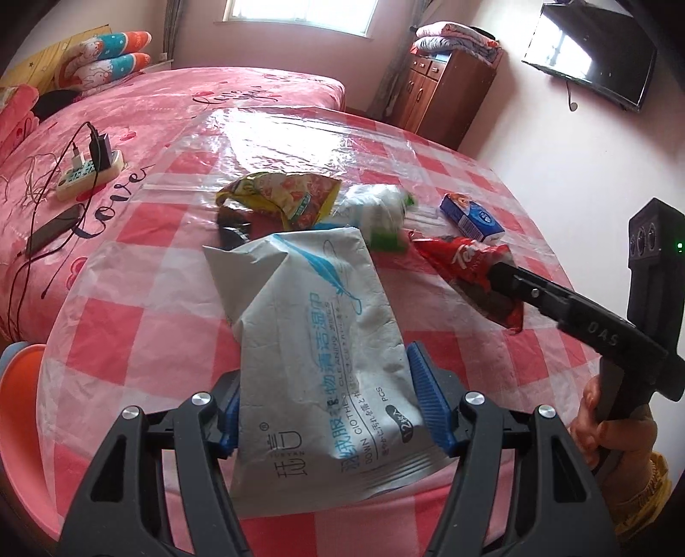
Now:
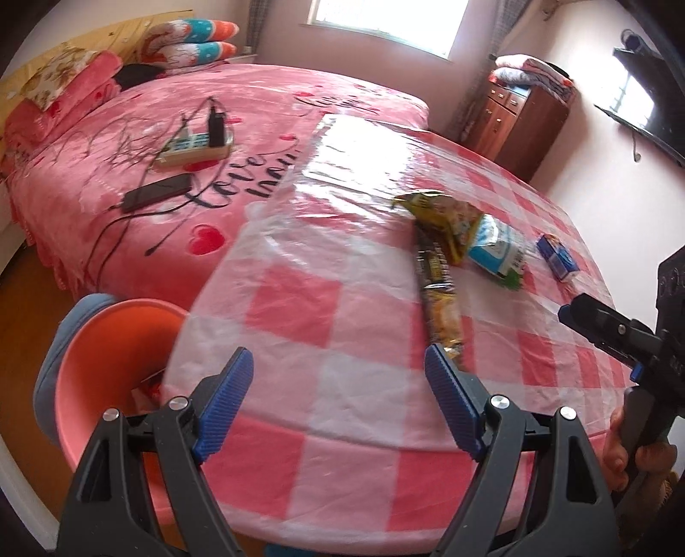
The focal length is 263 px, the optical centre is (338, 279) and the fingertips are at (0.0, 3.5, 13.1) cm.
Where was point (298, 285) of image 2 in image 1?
[105, 318]
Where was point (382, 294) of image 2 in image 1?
[184, 315]
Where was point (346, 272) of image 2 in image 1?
[150, 295]
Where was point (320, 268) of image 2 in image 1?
[127, 295]
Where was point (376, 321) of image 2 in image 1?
[173, 350]
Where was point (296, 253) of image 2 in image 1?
[109, 282]
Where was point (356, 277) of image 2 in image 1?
[160, 299]
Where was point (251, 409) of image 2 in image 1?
[76, 447]
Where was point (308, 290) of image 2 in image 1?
[113, 322]
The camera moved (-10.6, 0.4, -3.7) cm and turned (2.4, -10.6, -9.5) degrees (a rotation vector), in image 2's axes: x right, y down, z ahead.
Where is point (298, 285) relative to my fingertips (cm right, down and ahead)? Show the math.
Match in image 1: (105, 318)
Lens distortion: too large to triangulate
Depth by eye: about 18.7 cm
Right of the camera = (x - centre x) * depth / focal length = (298 - 338) * 18.7 / 263 = -2.8 cm
Down from the camera = (y - centre y) * depth / focal length = (285 - 279) * 18.7 / 263 = 0.4 cm
Offset = (right, down, depth) - fingertips = (-2.8, 0.4, 18.7) - (0.0, 3.5, 13.1) = (-2.8, -3.1, 5.6) cm
Would the fingertips close on that exact spot? no
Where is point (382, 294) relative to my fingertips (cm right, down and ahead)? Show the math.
Match in image 1: (184, 315)
Lens distortion: too large to triangulate
Depth by eye: about 19.6 cm
Right of the camera = (x - centre x) * depth / focal length = (382 - 338) * 19.6 / 263 = 3.3 cm
Down from the camera = (y - centre y) * depth / focal length = (294 - 279) * 19.6 / 263 = 1.1 cm
Offset = (right, down, depth) - fingertips = (3.3, 1.1, 19.6) - (0.0, 3.5, 13.1) = (3.3, -2.4, 6.5) cm
Would the fingertips close on that exact spot? no
